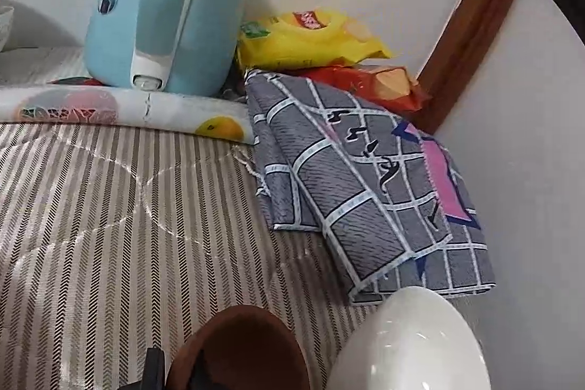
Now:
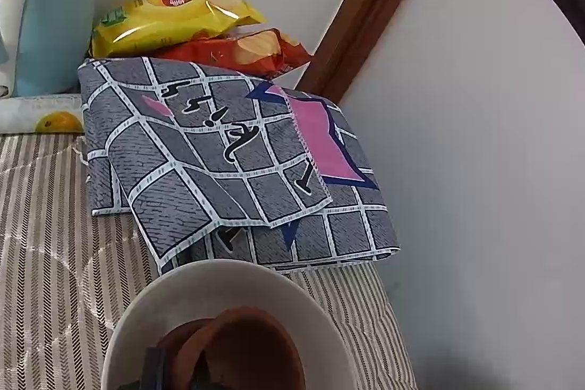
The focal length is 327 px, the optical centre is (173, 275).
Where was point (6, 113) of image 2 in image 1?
[168, 108]
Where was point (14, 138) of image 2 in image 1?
[170, 136]
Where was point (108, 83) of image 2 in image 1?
[290, 99]
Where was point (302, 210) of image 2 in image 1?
[433, 245]
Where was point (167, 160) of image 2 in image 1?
[364, 188]
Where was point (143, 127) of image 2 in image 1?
[337, 152]
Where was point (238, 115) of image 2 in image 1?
[385, 149]
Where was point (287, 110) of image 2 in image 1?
[420, 149]
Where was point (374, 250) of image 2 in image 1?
[479, 285]
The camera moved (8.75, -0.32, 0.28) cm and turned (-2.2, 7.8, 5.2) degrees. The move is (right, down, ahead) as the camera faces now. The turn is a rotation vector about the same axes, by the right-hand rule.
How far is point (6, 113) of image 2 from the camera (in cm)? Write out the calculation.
In image 1: (168, 108)
Lens distortion: too large to triangulate
Estimated depth ≈ 21.3 cm
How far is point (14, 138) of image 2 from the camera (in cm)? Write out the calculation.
In image 1: (170, 136)
Lens distortion: too large to triangulate
Estimated depth ≈ 23.5 cm
